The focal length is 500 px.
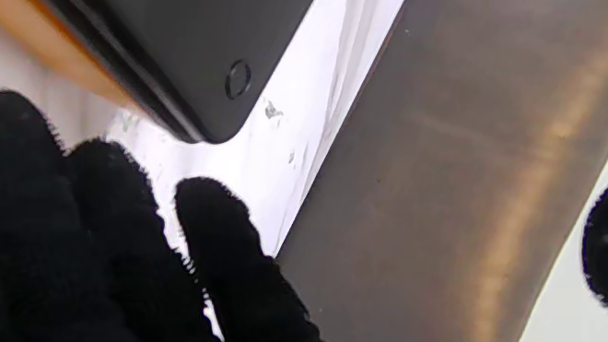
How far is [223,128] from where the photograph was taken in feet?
0.514

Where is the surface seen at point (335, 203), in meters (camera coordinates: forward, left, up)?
(0.420, -0.024, -0.027)

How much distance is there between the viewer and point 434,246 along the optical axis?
380 millimetres

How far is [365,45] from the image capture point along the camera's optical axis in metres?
0.423

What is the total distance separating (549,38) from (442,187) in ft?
0.448

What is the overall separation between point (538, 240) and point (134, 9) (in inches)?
12.77

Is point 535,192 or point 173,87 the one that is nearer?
point 173,87

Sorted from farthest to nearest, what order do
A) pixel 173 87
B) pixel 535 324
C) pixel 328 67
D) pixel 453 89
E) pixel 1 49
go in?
1. pixel 453 89
2. pixel 328 67
3. pixel 535 324
4. pixel 1 49
5. pixel 173 87

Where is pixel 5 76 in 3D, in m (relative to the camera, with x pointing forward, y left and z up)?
(0.164, 0.105, 0.034)

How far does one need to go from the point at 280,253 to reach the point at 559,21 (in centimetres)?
27.5

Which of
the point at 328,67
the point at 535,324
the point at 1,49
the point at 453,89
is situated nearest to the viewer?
the point at 1,49

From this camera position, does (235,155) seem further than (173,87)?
Yes

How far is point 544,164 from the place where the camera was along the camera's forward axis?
1.232 ft

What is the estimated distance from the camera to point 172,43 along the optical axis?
126 millimetres

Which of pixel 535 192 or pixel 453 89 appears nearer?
pixel 535 192

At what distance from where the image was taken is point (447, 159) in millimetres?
399

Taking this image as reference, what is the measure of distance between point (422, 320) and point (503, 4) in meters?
0.255

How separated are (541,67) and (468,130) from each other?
6.8 centimetres

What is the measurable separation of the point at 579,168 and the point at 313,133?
18.0 centimetres

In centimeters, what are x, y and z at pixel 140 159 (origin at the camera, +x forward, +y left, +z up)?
(23.8, 8.1, 0.6)

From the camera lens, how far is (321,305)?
0.398m

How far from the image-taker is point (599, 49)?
0.393m

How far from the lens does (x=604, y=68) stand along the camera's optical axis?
38.7cm
